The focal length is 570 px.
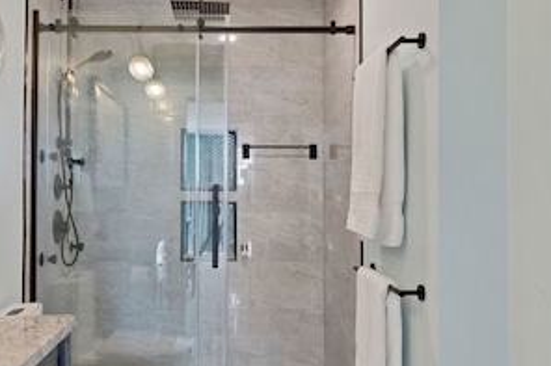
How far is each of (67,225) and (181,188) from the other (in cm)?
60

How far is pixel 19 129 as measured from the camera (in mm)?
2473

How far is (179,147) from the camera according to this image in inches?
112

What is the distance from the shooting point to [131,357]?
9.19 ft

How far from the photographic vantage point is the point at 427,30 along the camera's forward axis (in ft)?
6.13

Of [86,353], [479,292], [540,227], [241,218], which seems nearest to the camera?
[540,227]

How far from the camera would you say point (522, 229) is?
153 cm

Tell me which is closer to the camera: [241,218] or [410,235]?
[410,235]

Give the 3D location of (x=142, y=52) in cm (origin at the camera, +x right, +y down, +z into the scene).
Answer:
(-67, -65, 281)

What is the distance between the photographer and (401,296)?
203 cm

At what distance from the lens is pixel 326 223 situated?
138 inches

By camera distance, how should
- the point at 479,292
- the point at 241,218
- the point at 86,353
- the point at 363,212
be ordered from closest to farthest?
the point at 479,292 < the point at 363,212 < the point at 86,353 < the point at 241,218

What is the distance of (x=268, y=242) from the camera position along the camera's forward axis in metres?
3.57

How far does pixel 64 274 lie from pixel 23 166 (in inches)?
23.1

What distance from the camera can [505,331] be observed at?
70.3 inches

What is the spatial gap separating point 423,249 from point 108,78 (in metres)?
1.77

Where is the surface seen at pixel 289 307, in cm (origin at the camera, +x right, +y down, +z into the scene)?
(7, 77, 357)

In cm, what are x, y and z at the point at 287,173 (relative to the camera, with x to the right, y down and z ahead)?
(6, -6, 360)

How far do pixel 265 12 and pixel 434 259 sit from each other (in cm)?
233

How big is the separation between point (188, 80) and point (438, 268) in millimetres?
1580

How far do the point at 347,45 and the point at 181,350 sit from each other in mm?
1766

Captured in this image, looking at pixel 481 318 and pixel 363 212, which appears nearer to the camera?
pixel 481 318

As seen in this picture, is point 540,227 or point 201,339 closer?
point 540,227
